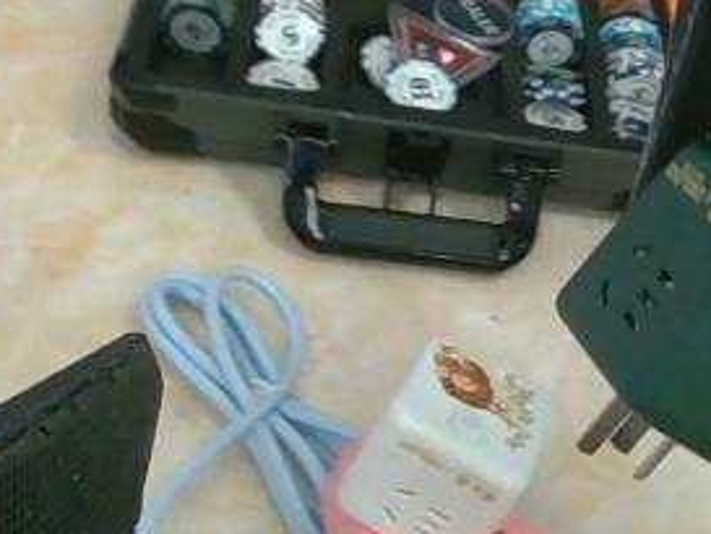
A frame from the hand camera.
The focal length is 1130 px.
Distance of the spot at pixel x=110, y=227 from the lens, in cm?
about 60 cm
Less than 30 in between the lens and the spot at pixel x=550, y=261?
yes
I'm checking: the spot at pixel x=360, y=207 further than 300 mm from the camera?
yes
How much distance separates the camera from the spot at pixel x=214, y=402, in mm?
about 520 mm
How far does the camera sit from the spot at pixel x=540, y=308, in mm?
about 603 mm
